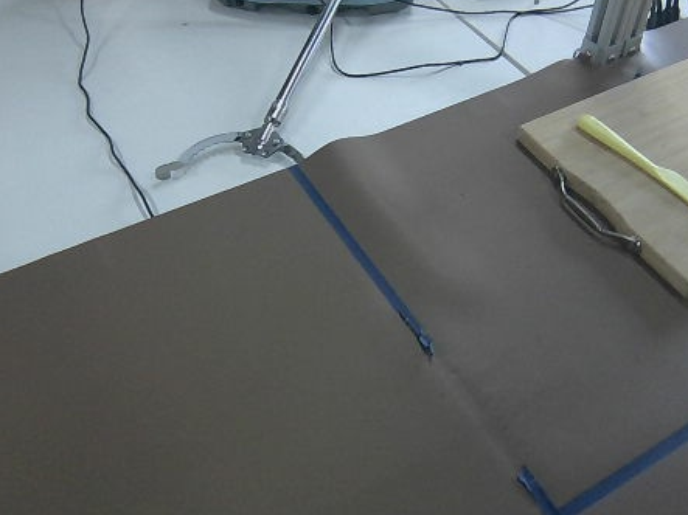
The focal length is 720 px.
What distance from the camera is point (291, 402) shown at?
536 mm

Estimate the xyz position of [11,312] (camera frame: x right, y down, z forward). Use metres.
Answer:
(-0.267, 0.045, 0.596)

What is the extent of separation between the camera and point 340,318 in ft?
1.92

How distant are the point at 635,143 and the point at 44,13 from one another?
2.841 ft

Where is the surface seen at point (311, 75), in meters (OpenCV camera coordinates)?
(-0.043, -0.246, 0.985)

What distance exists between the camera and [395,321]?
582mm

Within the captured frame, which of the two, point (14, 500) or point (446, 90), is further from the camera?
point (446, 90)

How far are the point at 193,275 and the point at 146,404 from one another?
12.3 centimetres

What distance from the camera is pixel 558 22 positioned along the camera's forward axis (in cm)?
106.2

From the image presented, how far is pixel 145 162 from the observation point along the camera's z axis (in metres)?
0.88

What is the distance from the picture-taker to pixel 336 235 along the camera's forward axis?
2.121ft

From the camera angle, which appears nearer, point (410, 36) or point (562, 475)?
point (562, 475)

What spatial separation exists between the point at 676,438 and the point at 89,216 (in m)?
0.63

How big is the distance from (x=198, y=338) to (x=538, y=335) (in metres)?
0.27

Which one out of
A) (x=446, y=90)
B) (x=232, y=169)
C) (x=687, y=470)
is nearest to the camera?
(x=687, y=470)

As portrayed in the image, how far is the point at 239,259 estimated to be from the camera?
0.63m

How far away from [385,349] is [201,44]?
0.65m

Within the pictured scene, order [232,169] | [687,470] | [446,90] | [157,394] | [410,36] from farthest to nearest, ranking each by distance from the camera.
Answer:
[410,36]
[446,90]
[232,169]
[157,394]
[687,470]

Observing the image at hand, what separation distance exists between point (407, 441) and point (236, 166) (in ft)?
1.52

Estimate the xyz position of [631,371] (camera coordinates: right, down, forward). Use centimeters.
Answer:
(22.2, 8.8, 54.6)

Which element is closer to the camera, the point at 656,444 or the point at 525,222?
the point at 656,444

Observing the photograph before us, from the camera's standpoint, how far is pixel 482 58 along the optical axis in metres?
1.01

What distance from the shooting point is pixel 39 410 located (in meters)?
0.54
